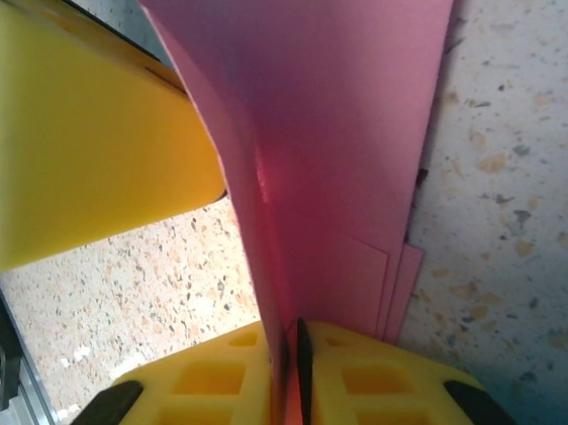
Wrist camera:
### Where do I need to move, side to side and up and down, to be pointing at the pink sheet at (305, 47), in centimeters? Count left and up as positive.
-0.3, +6.3

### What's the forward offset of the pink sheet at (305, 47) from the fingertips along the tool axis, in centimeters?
2.2

